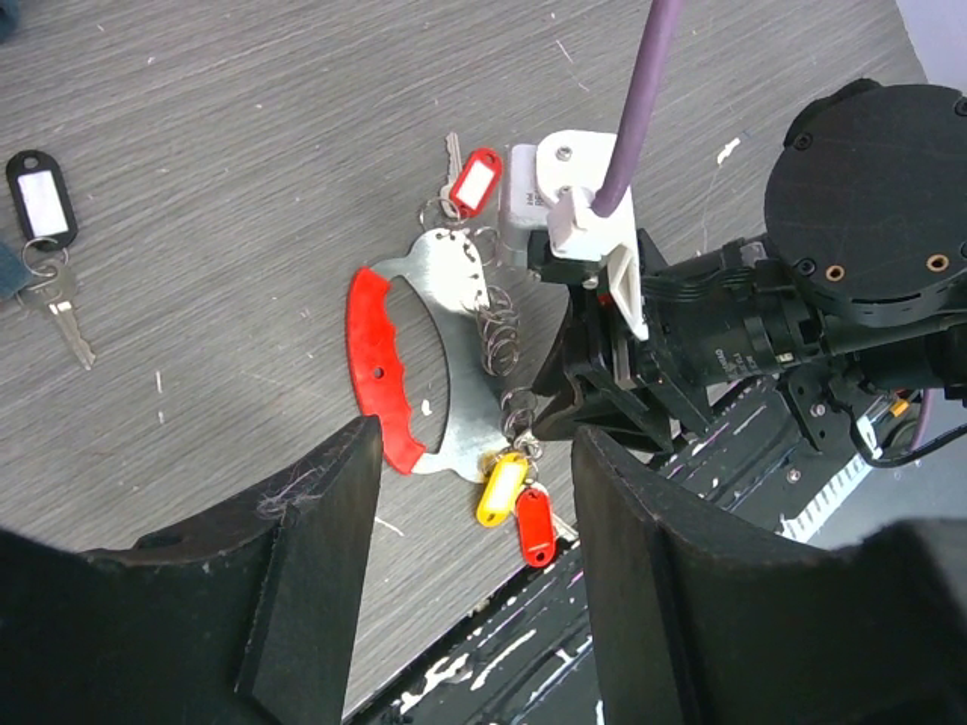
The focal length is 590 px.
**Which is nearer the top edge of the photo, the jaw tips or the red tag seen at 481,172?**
The red tag seen at 481,172

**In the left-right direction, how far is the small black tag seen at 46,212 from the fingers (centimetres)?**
left: 20.0

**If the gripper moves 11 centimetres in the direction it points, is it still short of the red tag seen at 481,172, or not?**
Yes

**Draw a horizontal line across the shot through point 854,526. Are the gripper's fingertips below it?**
No

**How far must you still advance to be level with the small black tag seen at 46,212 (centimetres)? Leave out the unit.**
14.3

